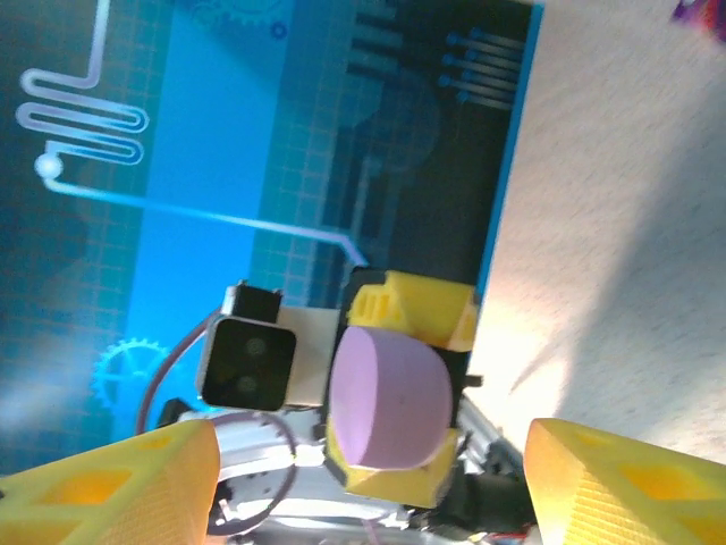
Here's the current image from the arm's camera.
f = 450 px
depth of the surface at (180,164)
74.9 centimeters
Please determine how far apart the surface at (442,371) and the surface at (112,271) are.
77.3 centimeters
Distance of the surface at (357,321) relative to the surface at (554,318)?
41.5 centimeters
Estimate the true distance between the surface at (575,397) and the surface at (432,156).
48.6 centimeters
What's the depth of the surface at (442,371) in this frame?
12.8 centimeters
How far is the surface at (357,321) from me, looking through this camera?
19.3 centimeters
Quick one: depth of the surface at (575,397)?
46.7 centimeters
